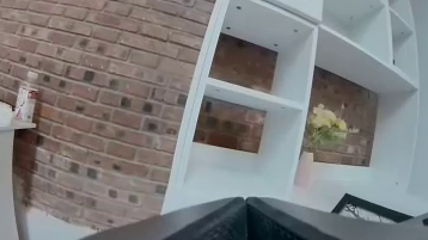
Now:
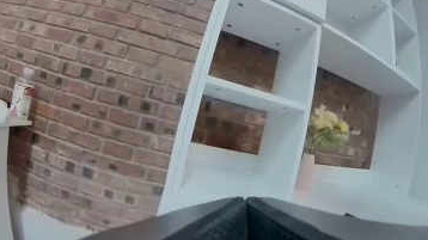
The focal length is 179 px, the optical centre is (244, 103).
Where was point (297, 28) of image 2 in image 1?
[294, 29]
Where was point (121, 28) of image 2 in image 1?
[123, 31]
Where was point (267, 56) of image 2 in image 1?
[266, 57]
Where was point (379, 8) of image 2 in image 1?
[376, 8]
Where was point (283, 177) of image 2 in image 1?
[283, 175]
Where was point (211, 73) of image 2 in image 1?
[211, 74]
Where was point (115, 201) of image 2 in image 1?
[119, 200]
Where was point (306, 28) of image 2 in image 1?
[304, 29]
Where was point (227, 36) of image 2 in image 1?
[227, 38]
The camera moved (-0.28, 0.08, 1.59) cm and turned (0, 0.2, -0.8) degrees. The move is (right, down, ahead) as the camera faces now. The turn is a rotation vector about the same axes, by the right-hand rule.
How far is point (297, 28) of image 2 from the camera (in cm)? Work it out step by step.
In image 1: (294, 29)
Lens distortion: too large to triangulate
Depth by eye ≈ 48.9 cm
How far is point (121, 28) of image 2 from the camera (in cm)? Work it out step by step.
In image 1: (123, 31)
Lens distortion: too large to triangulate
Depth by eye ≈ 56.7 cm
